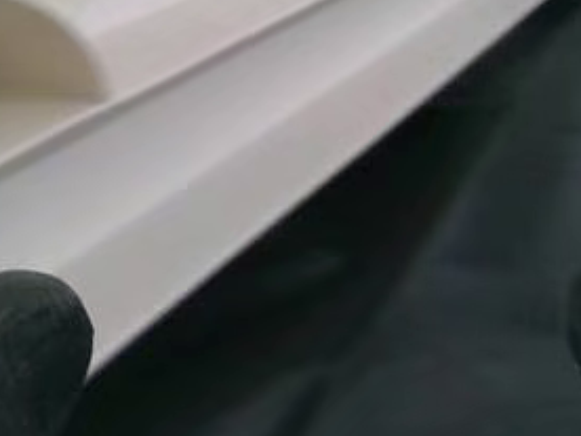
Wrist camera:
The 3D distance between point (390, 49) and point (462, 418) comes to 12.3 centimeters.
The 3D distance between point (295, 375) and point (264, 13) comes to 9.6 centimeters.
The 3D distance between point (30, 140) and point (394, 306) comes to 15.0 centimeters.
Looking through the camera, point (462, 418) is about 20.8 centimeters away.
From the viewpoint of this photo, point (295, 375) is 23.1 centimeters away.
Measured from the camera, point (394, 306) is 25.9 centimeters away.
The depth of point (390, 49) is 27.4 centimeters.
